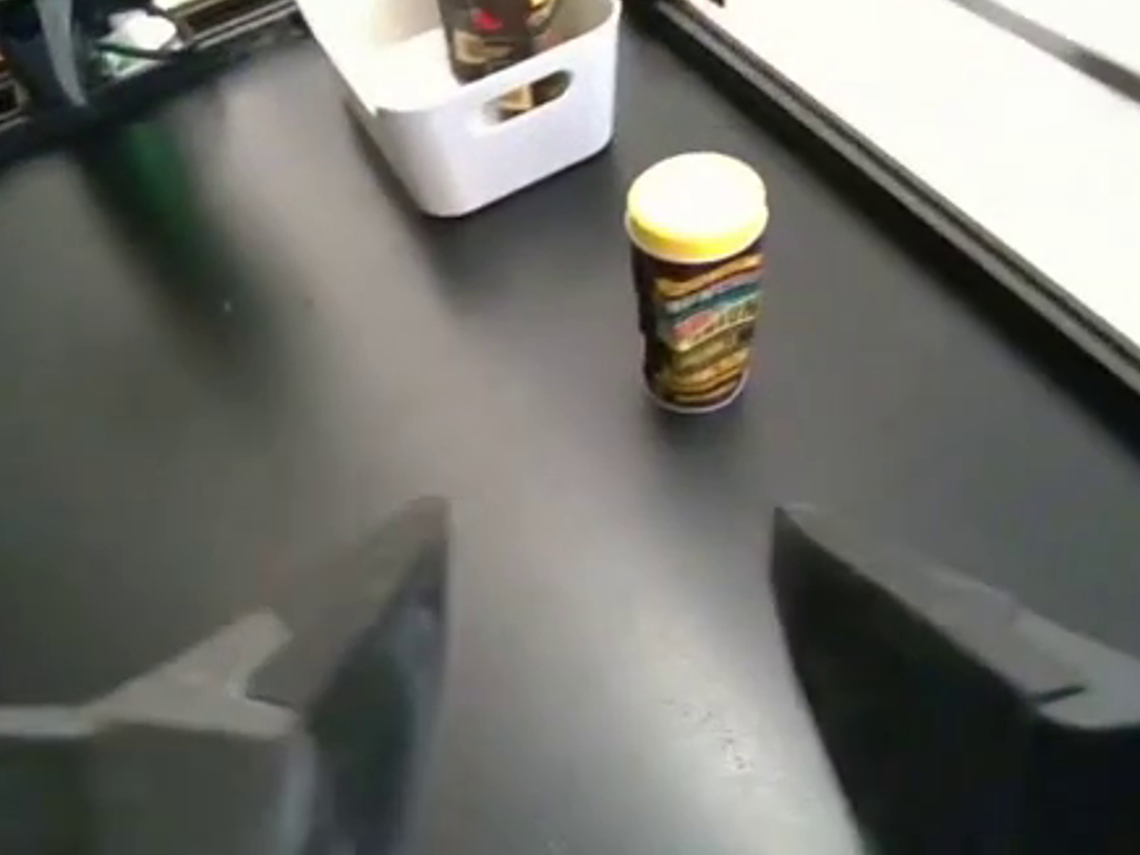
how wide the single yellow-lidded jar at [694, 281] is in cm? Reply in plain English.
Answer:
The single yellow-lidded jar at [694, 281]: about 5.0 cm.
